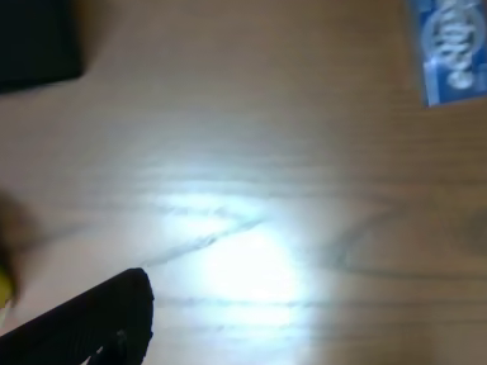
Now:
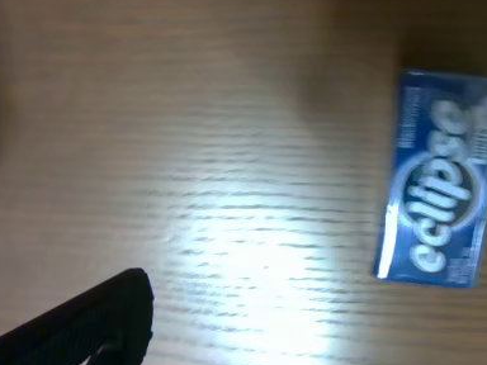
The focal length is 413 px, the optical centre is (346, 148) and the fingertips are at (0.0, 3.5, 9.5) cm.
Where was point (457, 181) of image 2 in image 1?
[464, 21]
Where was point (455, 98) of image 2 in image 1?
out of view
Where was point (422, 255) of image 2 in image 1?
[456, 78]
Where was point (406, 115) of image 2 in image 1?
out of view
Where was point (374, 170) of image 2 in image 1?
[398, 36]
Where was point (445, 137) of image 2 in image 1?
out of view
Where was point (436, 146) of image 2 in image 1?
[443, 4]
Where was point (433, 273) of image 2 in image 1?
[466, 88]
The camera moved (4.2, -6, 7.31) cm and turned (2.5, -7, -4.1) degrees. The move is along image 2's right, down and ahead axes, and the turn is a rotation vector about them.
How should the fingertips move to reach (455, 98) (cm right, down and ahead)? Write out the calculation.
Match in image 1: out of view, so can't triangulate
Depth ≈ 13.2 cm
Right of the camera = (x - centre x) · depth / focal length = (455 - 346) · 13.2 / 413 = 3.5 cm
Down from the camera = (y - centre y) · depth / focal length = (98 - 148) · 13.2 / 413 = -1.6 cm
Offset = (right, down, depth) - fingertips = (3.5, -1.6, 13.2) - (0.0, 3.5, 9.5) = (3.5, -5.1, 3.7) cm
Would closing now pinch that exact spot? no
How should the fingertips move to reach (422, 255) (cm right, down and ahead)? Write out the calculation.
Match in image 1: (456, 78)
Lens distortion: small
Corrected for the turn = (456, 78) rotated by (-2.5, 7, 4.1) degrees = (516, 104)
Shift in y = 104 - 255 = -151 px
Pixels from centre = 104 - 148 = -44 px
Depth = (focal length · move down - pixels from centre · move ahead) / shift = (413 · (-6) - (-44) · 7.31) / (-151) = (-2478 - (-321.64)) / (-151) = -2156.36 / (-151) = 14.3 cm
Right of the camera = (x - centre x) · depth / focal length = (422 - 346) · 14.3 / 413 = 2.6 cm
Down from the camera = (y - centre y) · depth / focal length = (255 - 148) · 14.3 / 413 = 3.7 cm
Offset = (right, down, depth) - fingertips = (2.6, 3.7, 14.3) - (0.0, 3.5, 9.5) = (2.6, 0.2, 4.8) cm
Would closing now pinch that exact spot? no
